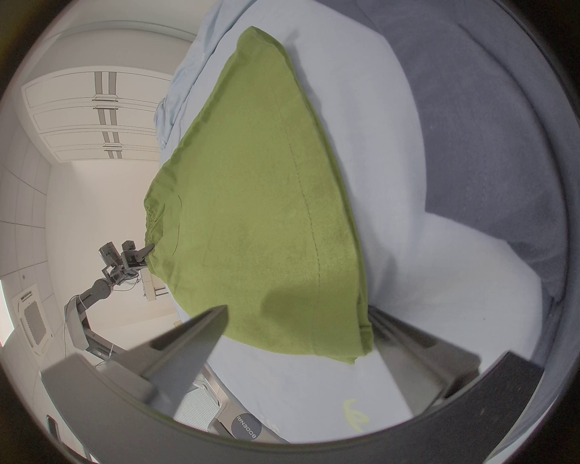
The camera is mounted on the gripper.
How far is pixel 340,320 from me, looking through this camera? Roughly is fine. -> 7 centimetres
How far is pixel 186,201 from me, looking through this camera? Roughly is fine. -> 23 centimetres
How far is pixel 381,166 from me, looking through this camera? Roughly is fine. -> 6 centimetres
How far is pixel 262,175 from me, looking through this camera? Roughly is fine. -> 11 centimetres
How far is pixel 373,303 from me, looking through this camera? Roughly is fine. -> 7 centimetres
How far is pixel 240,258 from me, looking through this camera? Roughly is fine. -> 13 centimetres
